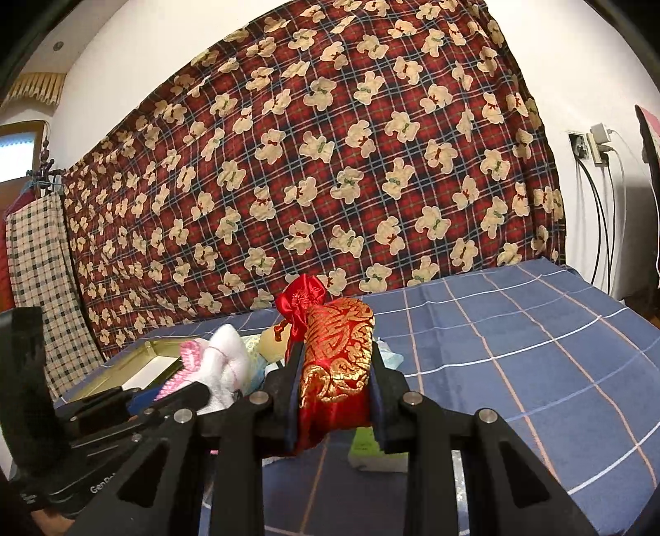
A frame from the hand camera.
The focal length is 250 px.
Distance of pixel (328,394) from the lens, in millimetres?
84 mm
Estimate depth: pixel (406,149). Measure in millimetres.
439 mm
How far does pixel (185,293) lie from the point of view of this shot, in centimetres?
61.5 cm
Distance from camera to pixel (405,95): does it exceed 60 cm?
No
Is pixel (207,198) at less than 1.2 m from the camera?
Yes
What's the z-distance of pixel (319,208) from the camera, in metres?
0.498 m
